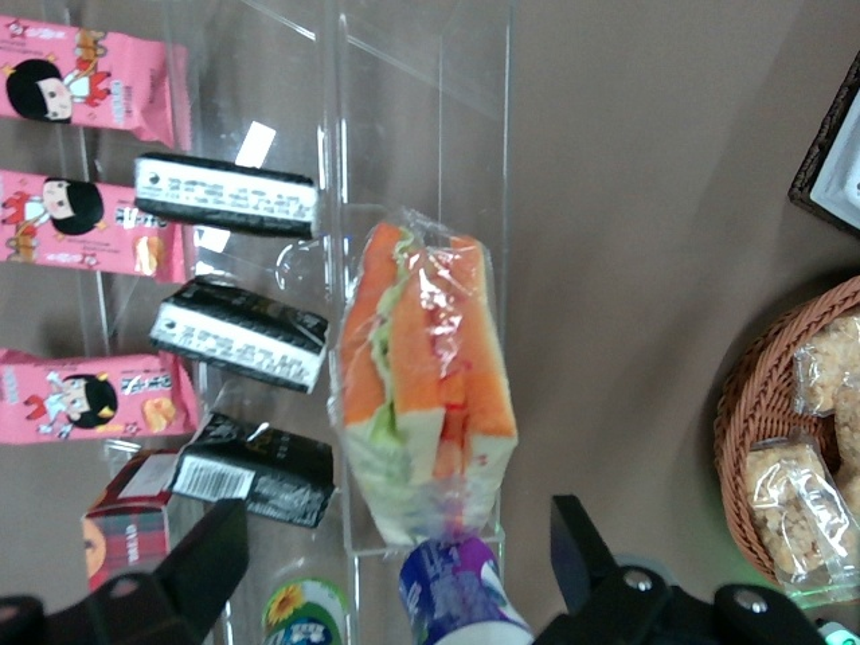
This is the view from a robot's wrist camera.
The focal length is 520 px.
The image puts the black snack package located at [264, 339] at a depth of 23.3cm.
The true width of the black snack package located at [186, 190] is 2.8cm.
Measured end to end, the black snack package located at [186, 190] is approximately 7.3cm.
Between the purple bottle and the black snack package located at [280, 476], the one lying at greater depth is the black snack package.
